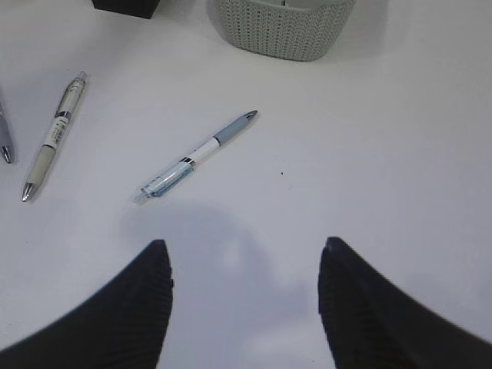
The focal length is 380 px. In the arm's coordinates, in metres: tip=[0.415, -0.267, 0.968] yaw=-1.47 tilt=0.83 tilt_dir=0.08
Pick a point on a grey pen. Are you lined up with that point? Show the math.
Grey pen: at (72, 94)
Where the gripper would land if lowered vertically: (233, 297)
Gap right in the picture ≈ -0.160 m
Gap up in the picture ≈ 0.197 m
Picture right, in the arm's axes = (cos(yaw), sin(yaw)) = (cos(-1.47), sin(-1.47)) = (0.101, -0.995)
Picture up, in the arm's axes = (-sin(yaw), cos(yaw)) = (0.995, 0.101)
Move = gap right * picture right + gap up * picture up = -0.160 * (0.101, -0.995) + 0.197 * (0.995, 0.101) = (0.180, 0.179) m
Goal = tip + move = (0.415, -0.267) + (0.180, 0.179) = (0.595, -0.088) m
Length of the move = sqrt(0.180^2 + 0.179^2) = 0.254 m
Lined up (within 0.02 m)? 0.254 >= 0.02, so no
